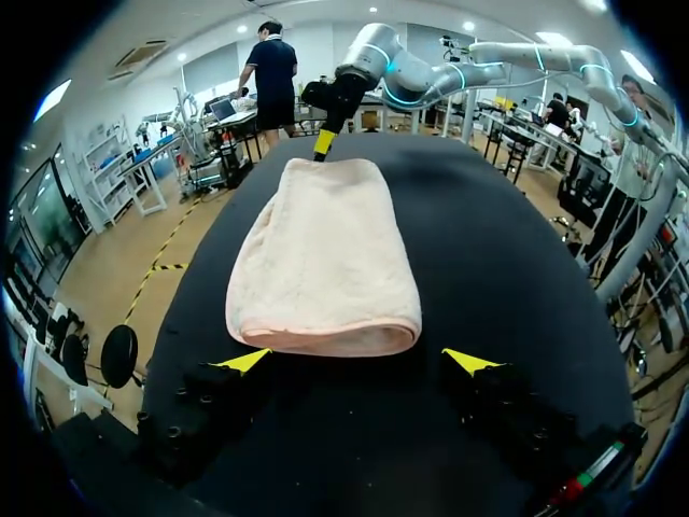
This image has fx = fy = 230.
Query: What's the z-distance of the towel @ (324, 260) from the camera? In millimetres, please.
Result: 228 millimetres
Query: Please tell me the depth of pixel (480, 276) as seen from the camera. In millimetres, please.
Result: 265 millimetres
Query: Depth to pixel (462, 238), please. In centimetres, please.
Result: 31.3 centimetres
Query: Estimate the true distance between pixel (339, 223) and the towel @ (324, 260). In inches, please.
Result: 2.5 inches
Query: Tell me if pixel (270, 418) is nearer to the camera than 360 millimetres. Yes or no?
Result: yes
